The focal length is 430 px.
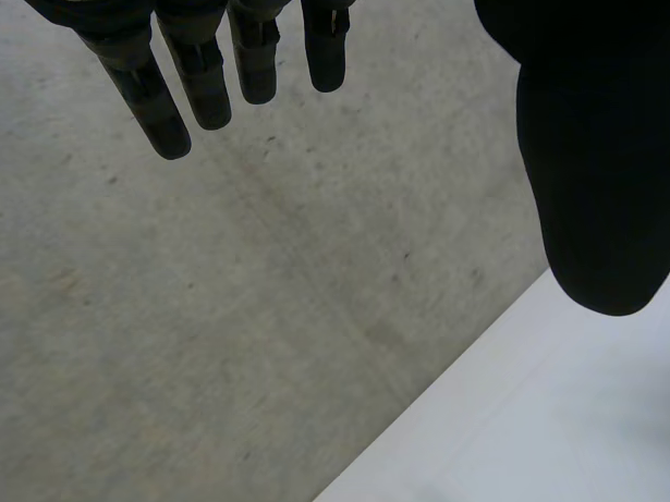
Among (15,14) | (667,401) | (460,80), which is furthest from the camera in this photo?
(460,80)

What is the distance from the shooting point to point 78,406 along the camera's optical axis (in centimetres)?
50.3

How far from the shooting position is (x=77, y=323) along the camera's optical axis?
51.9cm

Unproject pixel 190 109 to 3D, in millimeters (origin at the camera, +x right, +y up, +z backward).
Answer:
(-202, 198, -598)

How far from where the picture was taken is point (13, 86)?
54.7 centimetres

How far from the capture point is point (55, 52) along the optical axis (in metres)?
0.567

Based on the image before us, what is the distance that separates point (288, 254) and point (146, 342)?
213 millimetres

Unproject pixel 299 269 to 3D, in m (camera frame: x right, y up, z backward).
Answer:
(-0.050, -0.026, -0.599)

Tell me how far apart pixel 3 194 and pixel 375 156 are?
49.2cm

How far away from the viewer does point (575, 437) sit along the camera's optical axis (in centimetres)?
33.4

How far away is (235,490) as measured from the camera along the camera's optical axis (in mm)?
529

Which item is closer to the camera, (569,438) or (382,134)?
(569,438)

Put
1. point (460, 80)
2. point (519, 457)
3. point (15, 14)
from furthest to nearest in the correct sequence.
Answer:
point (460, 80), point (15, 14), point (519, 457)

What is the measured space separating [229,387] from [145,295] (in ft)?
0.519

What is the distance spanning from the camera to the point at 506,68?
761 millimetres

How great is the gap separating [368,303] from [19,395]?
1.443ft

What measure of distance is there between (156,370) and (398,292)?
342mm

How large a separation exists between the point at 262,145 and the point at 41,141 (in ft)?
0.910

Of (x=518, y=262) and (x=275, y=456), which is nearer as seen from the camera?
(x=275, y=456)

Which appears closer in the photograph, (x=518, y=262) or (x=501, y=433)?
(x=501, y=433)

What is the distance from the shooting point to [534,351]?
0.495 metres

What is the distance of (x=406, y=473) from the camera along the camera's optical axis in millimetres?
455

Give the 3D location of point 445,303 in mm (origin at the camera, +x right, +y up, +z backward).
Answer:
(167, -79, -647)
